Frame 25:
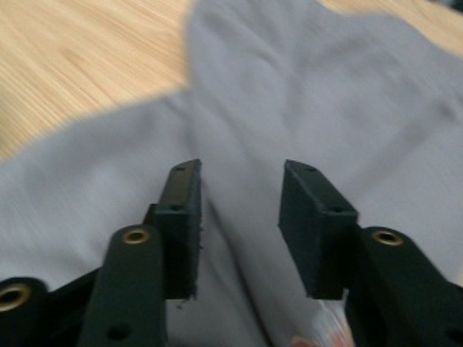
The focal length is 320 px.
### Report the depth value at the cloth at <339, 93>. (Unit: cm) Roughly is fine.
21 centimeters

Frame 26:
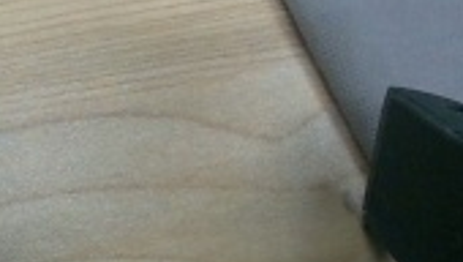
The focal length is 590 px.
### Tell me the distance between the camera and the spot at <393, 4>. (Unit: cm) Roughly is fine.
13 centimeters

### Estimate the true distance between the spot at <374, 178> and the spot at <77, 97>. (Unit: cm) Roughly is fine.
5 centimeters

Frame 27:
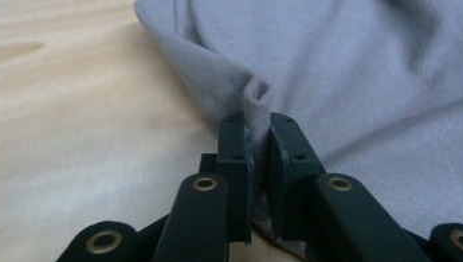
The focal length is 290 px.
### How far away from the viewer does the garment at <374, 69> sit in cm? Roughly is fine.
13 centimeters

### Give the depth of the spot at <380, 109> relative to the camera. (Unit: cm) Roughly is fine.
11 centimeters

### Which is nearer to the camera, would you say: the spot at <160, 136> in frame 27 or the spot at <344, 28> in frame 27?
The spot at <160, 136> in frame 27

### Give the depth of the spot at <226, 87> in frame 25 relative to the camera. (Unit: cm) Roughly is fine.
20 centimeters

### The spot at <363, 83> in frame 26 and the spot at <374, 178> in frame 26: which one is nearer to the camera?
The spot at <374, 178> in frame 26

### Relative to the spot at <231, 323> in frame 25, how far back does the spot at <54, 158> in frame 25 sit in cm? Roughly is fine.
3 centimeters

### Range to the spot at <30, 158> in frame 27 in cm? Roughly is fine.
11 centimeters

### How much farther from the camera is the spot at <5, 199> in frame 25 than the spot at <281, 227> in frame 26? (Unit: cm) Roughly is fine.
4 centimeters

